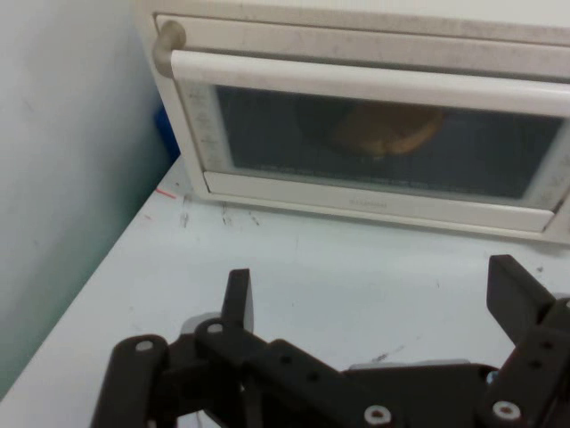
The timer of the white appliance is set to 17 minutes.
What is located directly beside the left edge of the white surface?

A pale wall

Roughly how far is the surface at (398, 141) from the surface at (272, 66) in the actual scene in inches? Number only.

7.2

Find which of the surface at (240, 223) and the surface at (398, 141) lies farther from the camera.

surface at (240, 223)

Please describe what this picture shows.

The picture shows a white toaster oven with a closed glass door on a scuffed white surface beside a pale wall, with black gripper jaws in the foreground.

Which one's further back, the surface at (427, 53) or the oven door @ (374, 143)?

oven door @ (374, 143)

Judging from the image, how far is the oven door @ (374, 143) from the surface at (81, 312) in inches? Number only.

15.6

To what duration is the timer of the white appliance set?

The timer is set to 17 minutes.

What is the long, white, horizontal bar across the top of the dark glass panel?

An oven door handle

